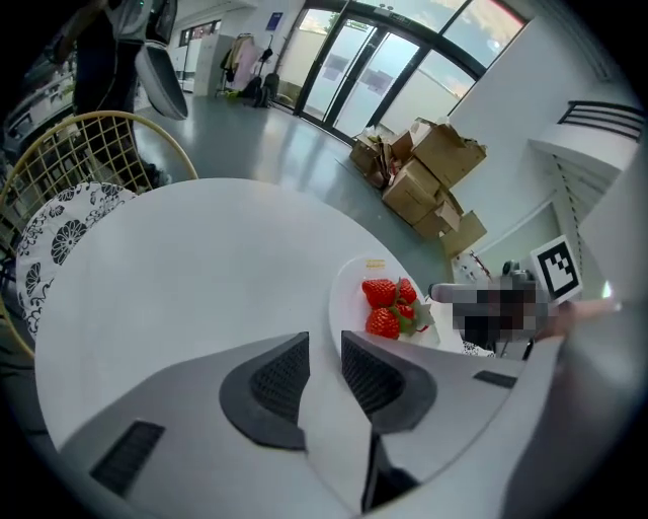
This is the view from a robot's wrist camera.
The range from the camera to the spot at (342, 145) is 246.0 centimeters.
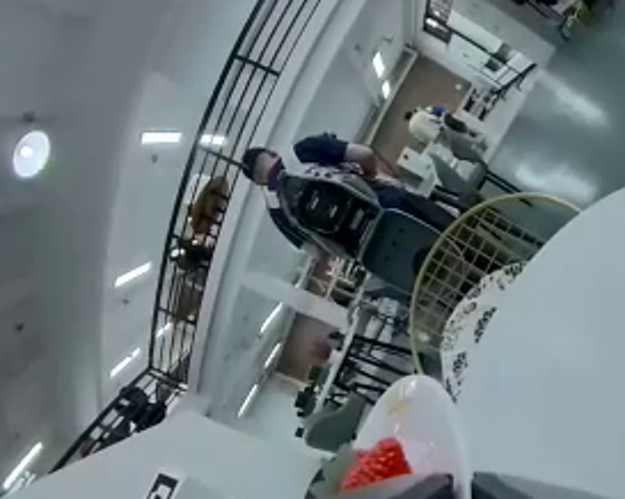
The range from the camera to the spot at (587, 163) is 161.4 centimeters.
